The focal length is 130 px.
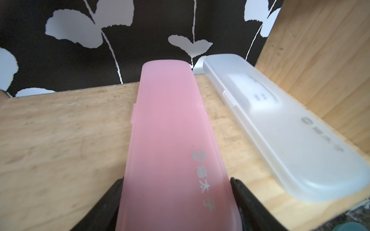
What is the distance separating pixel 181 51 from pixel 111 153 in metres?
0.29

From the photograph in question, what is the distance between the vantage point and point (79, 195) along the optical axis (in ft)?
0.31

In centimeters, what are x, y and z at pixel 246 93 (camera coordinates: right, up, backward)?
(7.9, 2.2, -15.9)

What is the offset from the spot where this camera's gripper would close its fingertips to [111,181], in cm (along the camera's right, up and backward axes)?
(-5.6, -0.1, -0.8)

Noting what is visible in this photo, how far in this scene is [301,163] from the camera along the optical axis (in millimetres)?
102

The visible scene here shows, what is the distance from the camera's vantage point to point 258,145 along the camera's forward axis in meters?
0.12

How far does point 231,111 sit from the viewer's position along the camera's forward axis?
157mm

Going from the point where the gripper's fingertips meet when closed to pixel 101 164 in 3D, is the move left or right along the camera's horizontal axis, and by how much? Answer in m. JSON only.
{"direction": "left", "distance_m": 0.070}

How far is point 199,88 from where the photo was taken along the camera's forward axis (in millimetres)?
192

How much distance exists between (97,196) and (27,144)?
0.09 meters

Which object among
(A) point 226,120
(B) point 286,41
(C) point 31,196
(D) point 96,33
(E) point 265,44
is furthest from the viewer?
(D) point 96,33

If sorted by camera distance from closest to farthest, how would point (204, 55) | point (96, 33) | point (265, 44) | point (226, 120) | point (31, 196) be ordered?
point (31, 196) → point (226, 120) → point (265, 44) → point (96, 33) → point (204, 55)

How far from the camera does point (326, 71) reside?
151 mm

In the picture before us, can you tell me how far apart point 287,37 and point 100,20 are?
12.70 inches

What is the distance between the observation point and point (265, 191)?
10.4cm

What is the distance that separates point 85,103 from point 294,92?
0.928 ft

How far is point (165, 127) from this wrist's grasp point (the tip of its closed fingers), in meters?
0.05

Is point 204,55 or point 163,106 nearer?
point 163,106

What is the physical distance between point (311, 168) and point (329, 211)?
0.03 metres

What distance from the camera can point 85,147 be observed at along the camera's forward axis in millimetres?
121

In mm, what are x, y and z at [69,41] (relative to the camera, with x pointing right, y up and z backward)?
(-225, 132, -260)

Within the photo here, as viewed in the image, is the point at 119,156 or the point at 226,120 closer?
the point at 119,156

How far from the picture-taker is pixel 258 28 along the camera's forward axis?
35.2 centimetres

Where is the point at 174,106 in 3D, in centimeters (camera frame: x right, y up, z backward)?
(-0.8, 0.5, -13.7)

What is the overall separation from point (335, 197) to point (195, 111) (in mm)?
125

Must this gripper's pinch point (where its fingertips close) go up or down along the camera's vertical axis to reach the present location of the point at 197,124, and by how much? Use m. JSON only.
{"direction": "up", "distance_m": 0.040}
